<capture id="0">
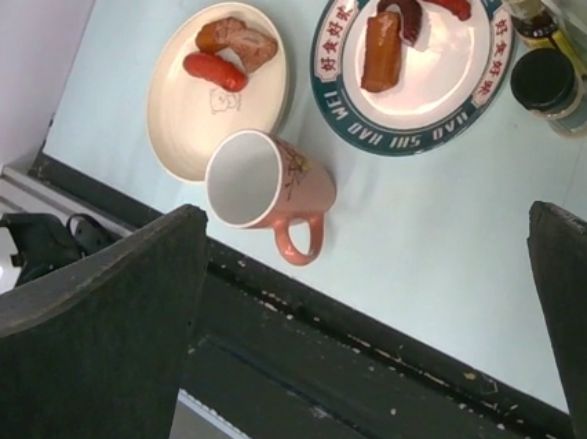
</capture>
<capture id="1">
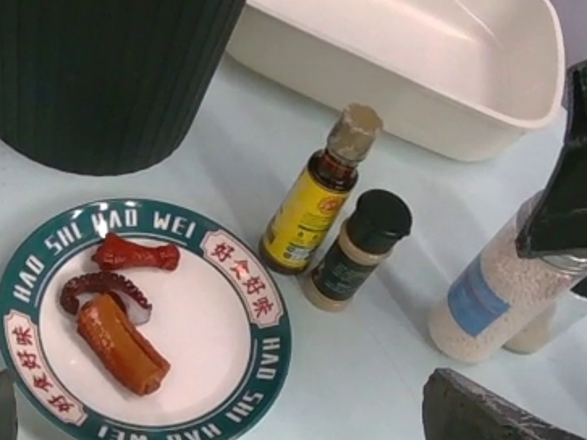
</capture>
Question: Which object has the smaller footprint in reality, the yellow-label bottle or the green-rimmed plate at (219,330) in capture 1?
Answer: yellow-label bottle

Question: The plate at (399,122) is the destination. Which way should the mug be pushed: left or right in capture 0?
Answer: right

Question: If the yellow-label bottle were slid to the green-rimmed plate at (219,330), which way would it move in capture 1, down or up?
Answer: down

